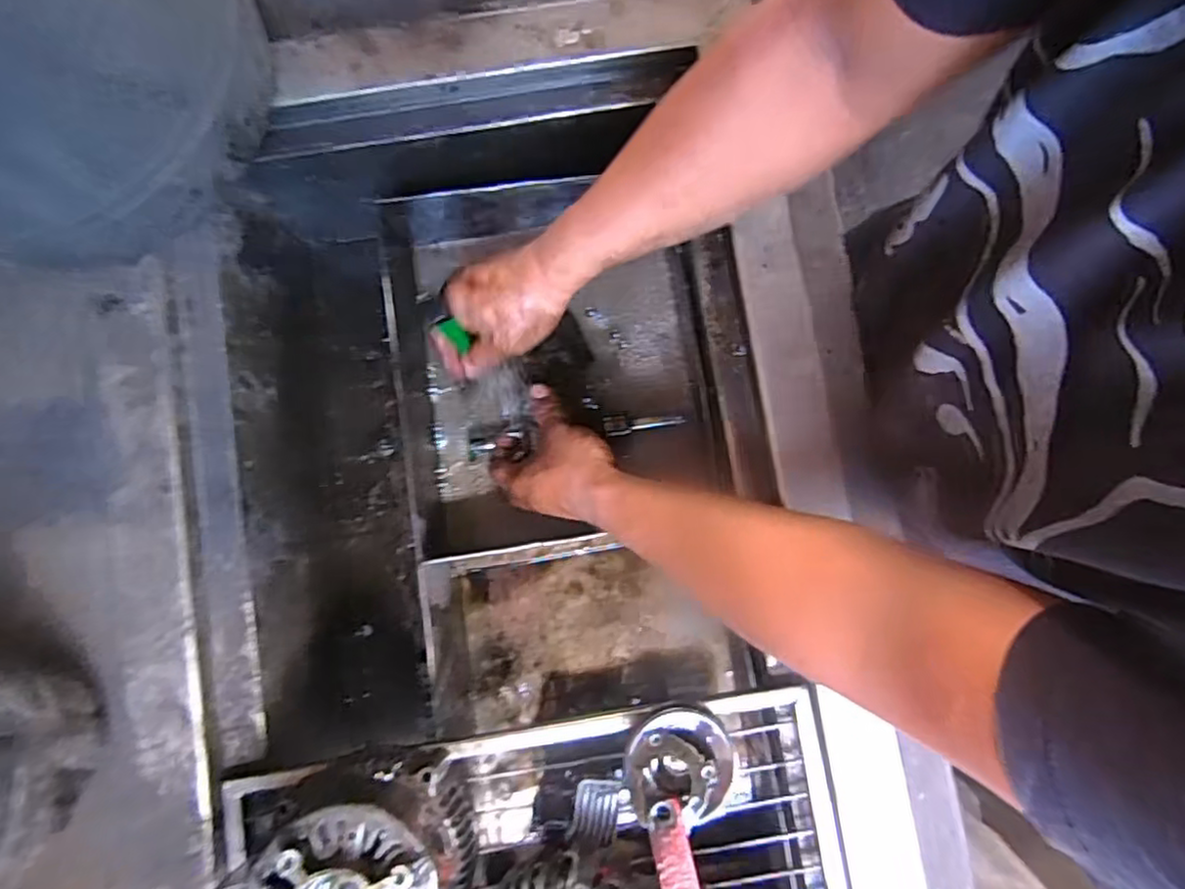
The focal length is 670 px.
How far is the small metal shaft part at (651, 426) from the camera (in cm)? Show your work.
Edge pixels: (605, 431), (688, 419)
Actual size ~ 8.2 cm
Size in the image = sqrt((688 - 605)**2 + (431 - 419)**2) = 84 px
Distance = focal length * actual size / size in the image = 670 * 8.2 / 84 = 65.4 cm
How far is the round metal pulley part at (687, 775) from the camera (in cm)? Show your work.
Edge pixels: (689, 707), (689, 829)
Actual size ~ 8.7 cm
Size in the image = 829 - 707 = 122 px
Distance = focal length * actual size / size in the image = 670 * 8.7 / 122 = 47.8 cm
